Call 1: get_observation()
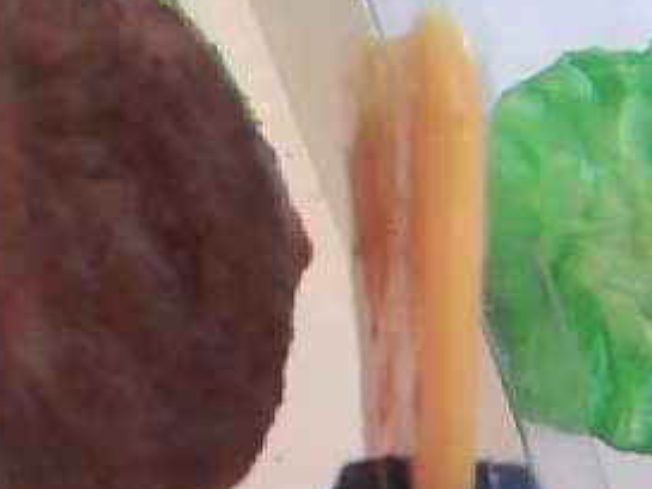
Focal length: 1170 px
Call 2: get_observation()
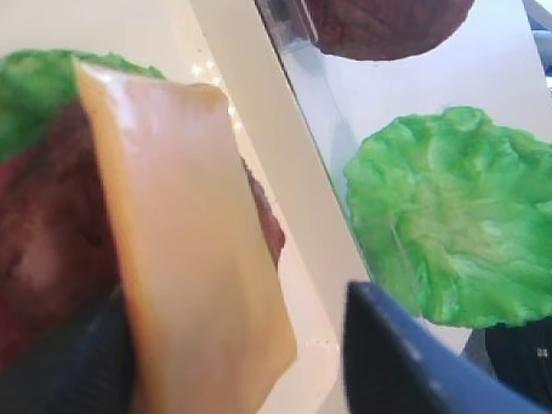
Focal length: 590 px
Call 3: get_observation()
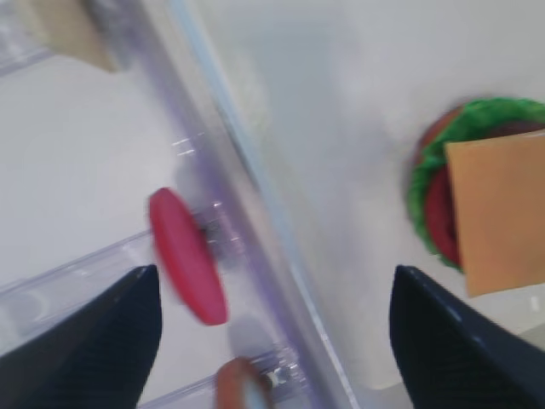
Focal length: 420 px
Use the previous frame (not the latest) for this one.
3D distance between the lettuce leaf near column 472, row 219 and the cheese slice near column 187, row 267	20.1 cm
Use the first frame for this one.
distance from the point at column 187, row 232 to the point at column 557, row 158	14.0 cm
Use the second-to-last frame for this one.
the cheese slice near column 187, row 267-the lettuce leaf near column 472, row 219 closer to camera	the cheese slice
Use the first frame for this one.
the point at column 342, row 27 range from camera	24.9 cm
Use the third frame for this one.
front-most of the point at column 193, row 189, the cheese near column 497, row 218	the cheese near column 497, row 218
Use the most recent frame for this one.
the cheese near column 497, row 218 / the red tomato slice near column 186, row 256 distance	16.4 cm
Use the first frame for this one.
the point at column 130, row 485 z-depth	16.5 cm
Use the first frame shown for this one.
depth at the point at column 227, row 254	18.5 cm
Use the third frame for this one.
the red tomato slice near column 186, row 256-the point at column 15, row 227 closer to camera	the red tomato slice near column 186, row 256
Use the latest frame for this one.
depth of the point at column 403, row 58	25.8 cm
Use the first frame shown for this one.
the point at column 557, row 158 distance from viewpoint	29.4 cm
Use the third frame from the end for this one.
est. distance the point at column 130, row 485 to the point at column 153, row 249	3.4 cm
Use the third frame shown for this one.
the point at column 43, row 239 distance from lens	27.0 cm
